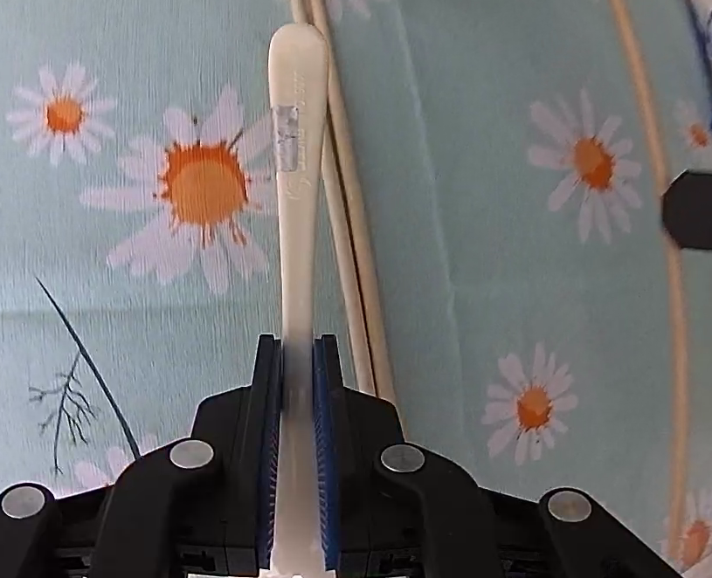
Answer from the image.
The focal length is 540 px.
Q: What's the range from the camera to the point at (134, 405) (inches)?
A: Approximately 5.7 in.
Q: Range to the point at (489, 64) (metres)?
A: It's roughly 0.200 m from the lens.
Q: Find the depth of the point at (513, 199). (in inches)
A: It's roughly 7.6 in from the lens.
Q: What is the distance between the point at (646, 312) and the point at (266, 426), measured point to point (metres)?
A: I'd say 0.179 m.
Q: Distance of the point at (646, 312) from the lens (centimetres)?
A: 20.5 cm from the camera.
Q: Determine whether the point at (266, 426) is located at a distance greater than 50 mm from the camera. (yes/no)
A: yes
